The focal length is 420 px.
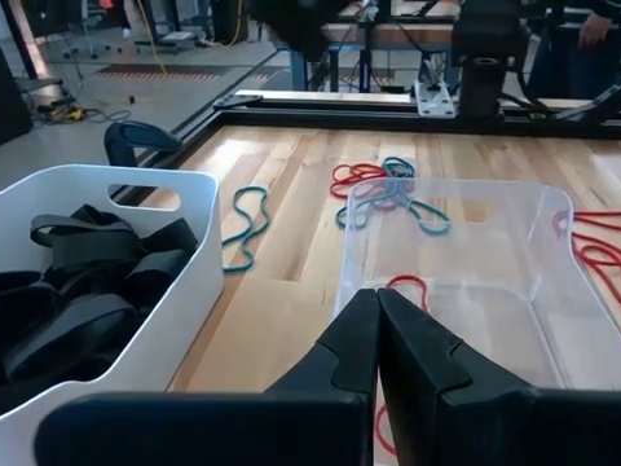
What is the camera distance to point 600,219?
0.367 metres

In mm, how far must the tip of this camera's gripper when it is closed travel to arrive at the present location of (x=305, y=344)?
168

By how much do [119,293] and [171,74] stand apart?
441.7cm

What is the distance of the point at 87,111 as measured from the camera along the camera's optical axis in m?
3.426

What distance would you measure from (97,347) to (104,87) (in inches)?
168.89

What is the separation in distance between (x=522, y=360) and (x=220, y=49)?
541.5 centimetres

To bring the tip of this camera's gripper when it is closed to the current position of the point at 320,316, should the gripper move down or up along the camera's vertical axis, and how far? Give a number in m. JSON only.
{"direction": "down", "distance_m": 0.037}

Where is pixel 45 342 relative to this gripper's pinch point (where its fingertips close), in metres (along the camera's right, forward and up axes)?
(-0.140, 0.092, -0.030)

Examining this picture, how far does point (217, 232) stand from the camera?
28.9cm

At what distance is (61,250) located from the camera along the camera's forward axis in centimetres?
25.4

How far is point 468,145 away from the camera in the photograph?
0.524 m

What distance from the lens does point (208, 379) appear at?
24.9 centimetres

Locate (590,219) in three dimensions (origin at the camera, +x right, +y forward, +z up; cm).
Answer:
(26.0, 36.8, 1.3)

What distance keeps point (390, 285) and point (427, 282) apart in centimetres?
2.9

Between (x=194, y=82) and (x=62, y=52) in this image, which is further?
(x=62, y=52)

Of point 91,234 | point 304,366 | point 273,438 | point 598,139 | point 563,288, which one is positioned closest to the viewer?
point 273,438

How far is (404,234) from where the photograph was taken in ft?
1.194

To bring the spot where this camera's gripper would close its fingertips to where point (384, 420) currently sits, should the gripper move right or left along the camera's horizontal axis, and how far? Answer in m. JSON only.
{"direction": "right", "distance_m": 0.021}

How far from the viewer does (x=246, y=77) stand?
3773 millimetres

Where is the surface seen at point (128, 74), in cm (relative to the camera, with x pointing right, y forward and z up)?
(-176.8, 422.5, 154.9)

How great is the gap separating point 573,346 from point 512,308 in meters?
0.044

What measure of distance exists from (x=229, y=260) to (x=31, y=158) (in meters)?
2.998

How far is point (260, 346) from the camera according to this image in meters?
0.268

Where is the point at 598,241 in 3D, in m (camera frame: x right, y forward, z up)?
(0.246, 0.338, -0.007)

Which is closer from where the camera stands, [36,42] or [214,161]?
[214,161]

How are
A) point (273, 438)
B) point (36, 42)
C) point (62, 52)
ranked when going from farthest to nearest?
point (62, 52)
point (36, 42)
point (273, 438)

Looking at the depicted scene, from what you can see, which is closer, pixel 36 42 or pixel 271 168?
pixel 271 168
